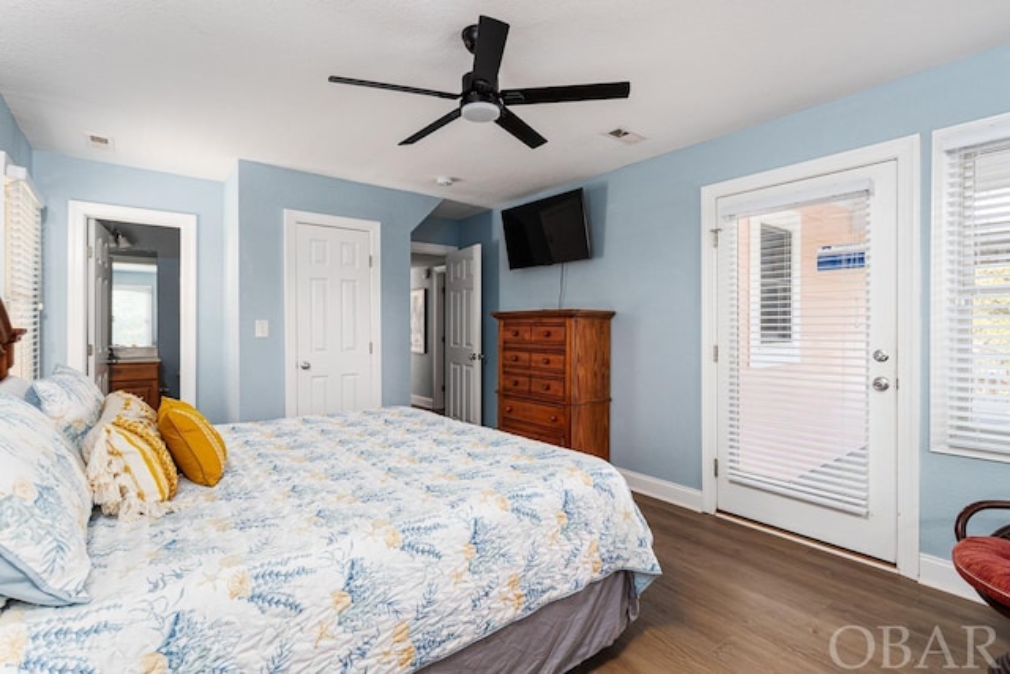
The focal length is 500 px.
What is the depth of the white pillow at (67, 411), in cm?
180.5
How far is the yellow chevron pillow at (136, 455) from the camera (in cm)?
152.0
